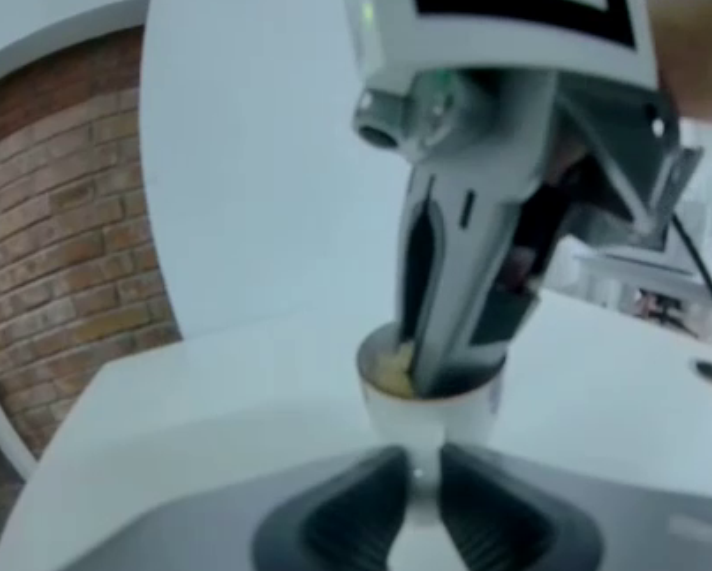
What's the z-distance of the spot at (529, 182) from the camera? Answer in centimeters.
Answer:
Maybe 7.2 centimeters.
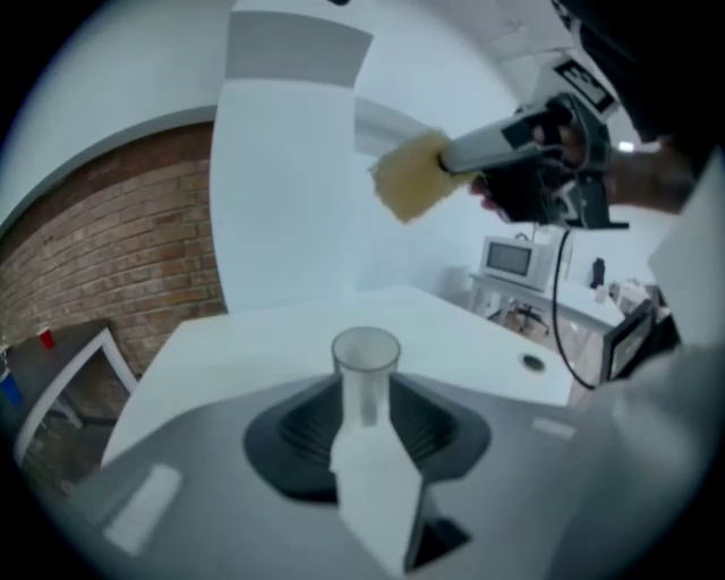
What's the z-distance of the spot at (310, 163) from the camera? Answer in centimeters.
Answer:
Maybe 40.6 centimeters.
